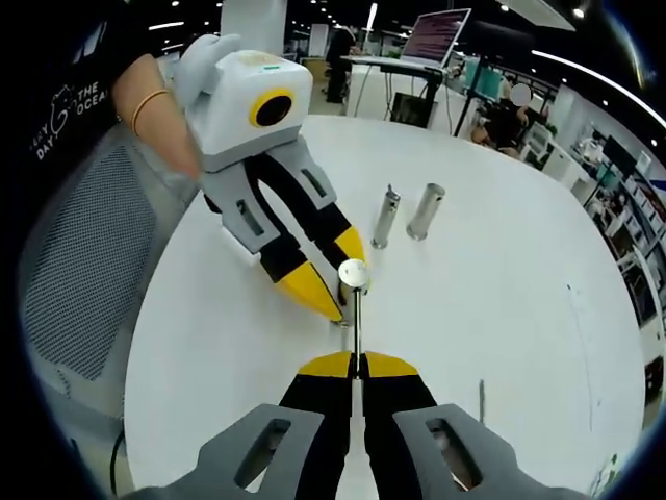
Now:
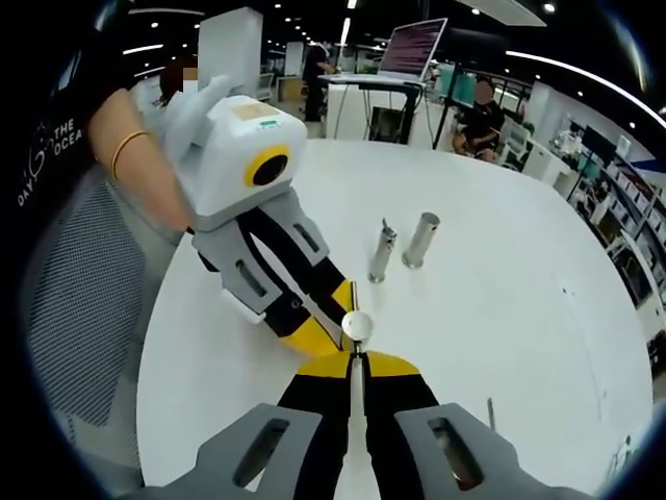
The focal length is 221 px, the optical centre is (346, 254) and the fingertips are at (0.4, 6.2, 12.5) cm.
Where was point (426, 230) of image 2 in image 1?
[431, 201]
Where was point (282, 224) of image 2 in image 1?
[289, 168]
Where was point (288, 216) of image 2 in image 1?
[296, 161]
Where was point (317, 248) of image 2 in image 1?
[324, 193]
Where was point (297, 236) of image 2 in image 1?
[303, 181]
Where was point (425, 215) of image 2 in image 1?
[430, 185]
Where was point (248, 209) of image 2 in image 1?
[255, 154]
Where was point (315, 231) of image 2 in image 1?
[323, 177]
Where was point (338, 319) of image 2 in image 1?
[336, 265]
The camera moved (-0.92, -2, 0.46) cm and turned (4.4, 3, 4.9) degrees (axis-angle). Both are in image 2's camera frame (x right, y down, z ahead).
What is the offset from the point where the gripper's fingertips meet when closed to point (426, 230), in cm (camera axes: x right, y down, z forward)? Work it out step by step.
Match in image 1: (431, 201)
Lens distortion: too large to triangulate
Depth ≈ 20.1 cm
Right of the camera ≈ 7.7 cm
Down from the camera ≈ -2.3 cm
From the fingertips = (right, down, depth) - fingertips = (7.7, -2.3, 20.1) - (0.4, 6.2, 12.5) = (7.3, -8.5, 7.6) cm
Between the fingers? no
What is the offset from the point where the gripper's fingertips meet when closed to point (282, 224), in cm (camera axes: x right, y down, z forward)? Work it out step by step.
Match in image 1: (289, 168)
Lens distortion: too large to triangulate
Depth ≈ 14.8 cm
Right of the camera ≈ -4.5 cm
Down from the camera ≈ -2.1 cm
From the fingertips = (right, down, depth) - fingertips = (-4.5, -2.1, 14.8) - (0.4, 6.2, 12.5) = (-4.9, -8.3, 2.3) cm
Between the fingers? no
